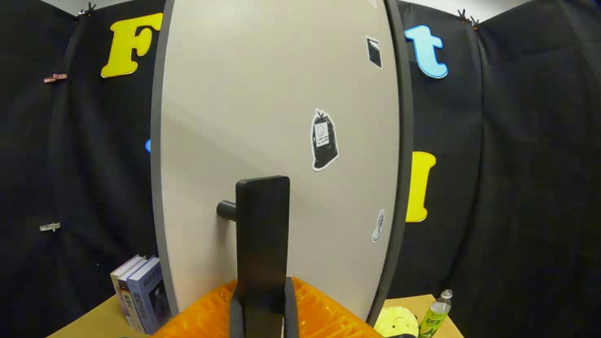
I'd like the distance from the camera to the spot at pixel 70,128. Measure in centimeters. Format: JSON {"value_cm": 73.4}
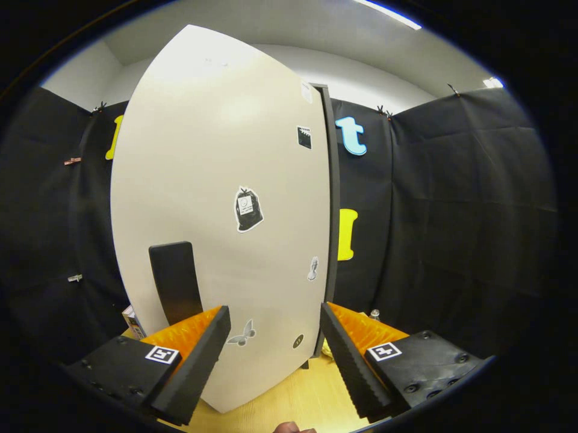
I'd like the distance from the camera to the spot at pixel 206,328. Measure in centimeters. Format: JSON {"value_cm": 9.8}
